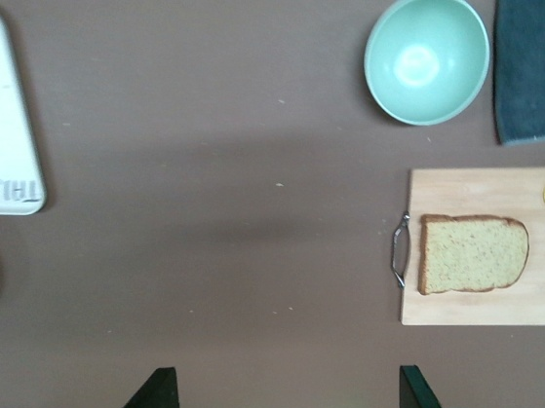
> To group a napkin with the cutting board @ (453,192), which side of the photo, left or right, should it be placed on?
right
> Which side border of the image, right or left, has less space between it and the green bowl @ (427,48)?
right
